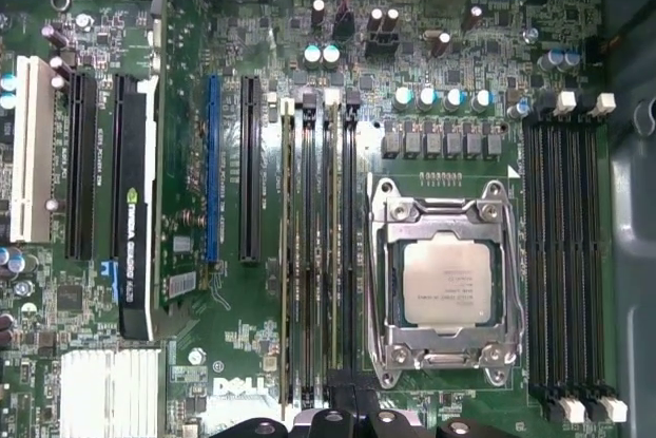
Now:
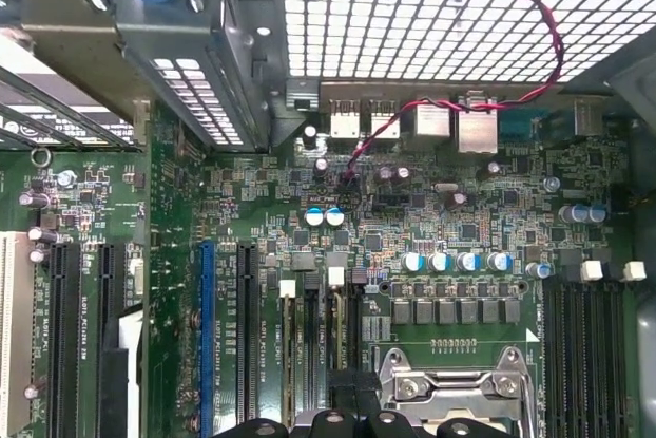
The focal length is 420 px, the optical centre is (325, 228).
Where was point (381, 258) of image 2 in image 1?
[373, 98]
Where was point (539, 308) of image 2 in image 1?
[520, 147]
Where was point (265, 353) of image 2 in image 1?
[266, 182]
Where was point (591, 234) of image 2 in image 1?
[567, 82]
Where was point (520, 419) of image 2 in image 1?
[502, 244]
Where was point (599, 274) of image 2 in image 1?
[573, 103]
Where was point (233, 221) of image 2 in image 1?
[238, 63]
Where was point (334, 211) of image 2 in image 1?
[331, 48]
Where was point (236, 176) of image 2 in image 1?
[241, 23]
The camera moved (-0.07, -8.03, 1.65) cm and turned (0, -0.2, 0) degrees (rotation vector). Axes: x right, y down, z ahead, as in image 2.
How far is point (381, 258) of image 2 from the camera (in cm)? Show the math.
Same point in image 1: (373, 98)
Lens distortion: small
With the camera's turn undone = (373, 98) rotated by (0, 0.2, 0) degrees = (374, 98)
Disparity in y = 98 - 258 = -160 px
Pixels from centre = 98 - 228 = -130 px
Depth = (focal length × move down - pixels from centre × move ahead) / disparity = (420 × (-8.03) - (-130) × 1.65) / (-160) = (-3372.6 - (-214.5)) / (-160) = -3158.1 / (-160) = 19.7 cm
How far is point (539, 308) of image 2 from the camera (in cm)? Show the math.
Same point in image 1: (520, 147)
Lens distortion: small
With the camera's turn undone = (520, 147) rotated by (0, 0.2, 0) degrees = (522, 147)
Disparity in y = 147 - 308 = -161 px
Pixels from centre = 147 - 228 = -81 px
Depth = (focal length × move down - pixels from centre × move ahead) / disparity = (420 × (-8.03) - (-81) × 1.65) / (-161) = (-3372.6 - (-133.65)) / (-161) = -3238.95 / (-161) = 20.1 cm
